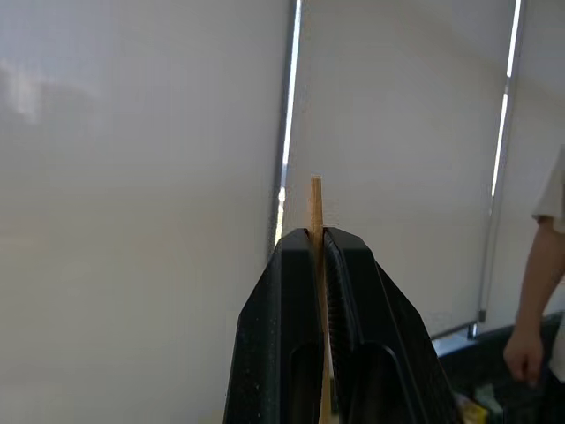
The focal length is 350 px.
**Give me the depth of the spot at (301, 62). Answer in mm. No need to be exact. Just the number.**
767

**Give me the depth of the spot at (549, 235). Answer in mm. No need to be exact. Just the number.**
853

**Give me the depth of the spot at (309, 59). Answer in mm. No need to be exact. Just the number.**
776

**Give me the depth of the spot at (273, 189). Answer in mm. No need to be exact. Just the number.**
756

